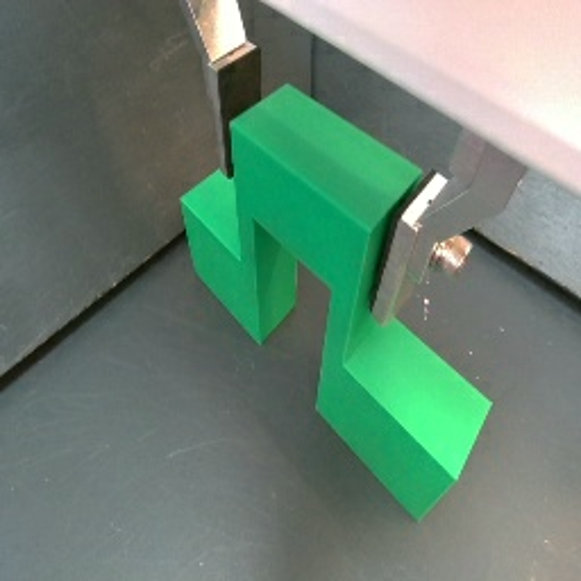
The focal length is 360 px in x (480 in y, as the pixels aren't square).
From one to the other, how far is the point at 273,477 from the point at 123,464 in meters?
0.071

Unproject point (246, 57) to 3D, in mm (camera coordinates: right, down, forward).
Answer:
(-16, -75, 149)

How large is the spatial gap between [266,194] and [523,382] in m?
0.162

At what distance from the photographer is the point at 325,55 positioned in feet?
0.956

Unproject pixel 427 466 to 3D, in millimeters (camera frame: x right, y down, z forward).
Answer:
(54, 49, 132)

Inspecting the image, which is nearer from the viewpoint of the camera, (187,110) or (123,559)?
(123,559)

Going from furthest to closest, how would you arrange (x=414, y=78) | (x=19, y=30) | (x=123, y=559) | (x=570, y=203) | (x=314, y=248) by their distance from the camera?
(x=570, y=203) > (x=19, y=30) > (x=123, y=559) > (x=314, y=248) > (x=414, y=78)

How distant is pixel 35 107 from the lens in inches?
7.33

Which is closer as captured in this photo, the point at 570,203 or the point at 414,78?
the point at 414,78

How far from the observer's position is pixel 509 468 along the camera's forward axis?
0.554ft

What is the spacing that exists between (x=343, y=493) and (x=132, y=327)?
0.134m

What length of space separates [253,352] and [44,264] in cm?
11.7

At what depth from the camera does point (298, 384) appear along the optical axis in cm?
18.9

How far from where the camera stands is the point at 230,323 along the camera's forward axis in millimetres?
207

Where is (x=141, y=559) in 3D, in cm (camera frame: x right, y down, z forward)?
(-6.0, 8.4, 14.9)

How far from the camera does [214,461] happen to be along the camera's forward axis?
0.169 meters

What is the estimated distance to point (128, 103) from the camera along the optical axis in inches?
8.35

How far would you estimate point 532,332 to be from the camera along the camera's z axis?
20.7 centimetres

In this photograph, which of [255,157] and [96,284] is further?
[96,284]

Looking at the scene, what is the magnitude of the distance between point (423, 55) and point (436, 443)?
0.102m

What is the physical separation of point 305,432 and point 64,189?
0.534 ft

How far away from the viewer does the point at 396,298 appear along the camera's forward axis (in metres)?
0.128

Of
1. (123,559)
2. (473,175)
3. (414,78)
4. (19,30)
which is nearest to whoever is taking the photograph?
(414,78)
